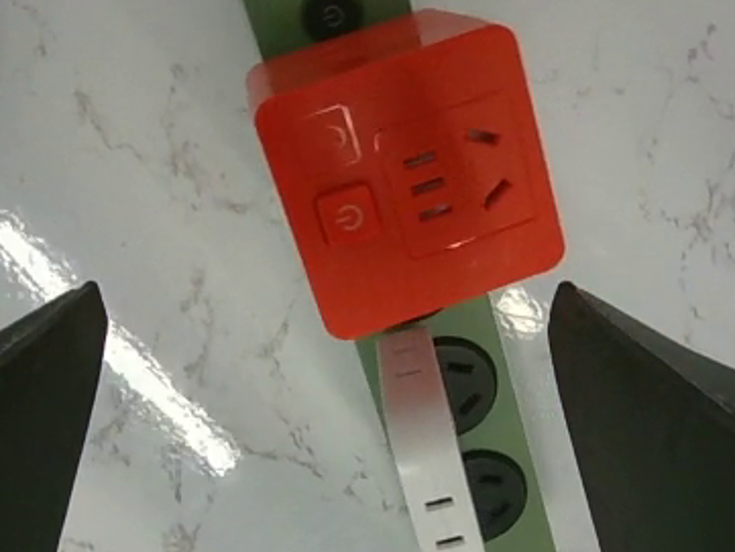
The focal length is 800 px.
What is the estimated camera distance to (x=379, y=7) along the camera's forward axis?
0.720ft

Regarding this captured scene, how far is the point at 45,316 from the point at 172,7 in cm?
14.1

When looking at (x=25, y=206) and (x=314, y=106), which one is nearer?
(x=314, y=106)

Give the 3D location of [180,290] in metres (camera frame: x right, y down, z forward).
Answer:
(-0.064, 0.005, 0.271)

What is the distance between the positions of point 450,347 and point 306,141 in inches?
4.51

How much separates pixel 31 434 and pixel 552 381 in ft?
0.74

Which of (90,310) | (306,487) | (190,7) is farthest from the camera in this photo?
(306,487)

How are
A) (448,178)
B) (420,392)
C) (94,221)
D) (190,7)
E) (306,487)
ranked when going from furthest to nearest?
1. (306,487)
2. (94,221)
3. (190,7)
4. (420,392)
5. (448,178)

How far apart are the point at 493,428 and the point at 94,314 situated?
168mm

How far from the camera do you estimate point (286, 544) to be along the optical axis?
0.32 m

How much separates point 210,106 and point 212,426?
0.12 metres

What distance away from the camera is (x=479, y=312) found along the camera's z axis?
0.26 m

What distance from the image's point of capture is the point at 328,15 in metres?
0.22

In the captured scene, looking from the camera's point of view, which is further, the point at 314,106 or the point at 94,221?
the point at 94,221

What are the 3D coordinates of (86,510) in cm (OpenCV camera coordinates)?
(-10.3, 8.5, 29.7)

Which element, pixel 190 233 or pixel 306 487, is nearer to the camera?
pixel 190 233

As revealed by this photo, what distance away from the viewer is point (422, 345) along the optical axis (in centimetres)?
22.6

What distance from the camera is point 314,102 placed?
0.531ft

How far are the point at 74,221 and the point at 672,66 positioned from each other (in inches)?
8.16

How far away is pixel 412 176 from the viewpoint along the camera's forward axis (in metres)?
0.17

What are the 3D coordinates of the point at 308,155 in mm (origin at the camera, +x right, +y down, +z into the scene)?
(-12, -25, 166)

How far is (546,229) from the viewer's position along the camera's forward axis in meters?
0.18

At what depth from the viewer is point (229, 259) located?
27.0 cm
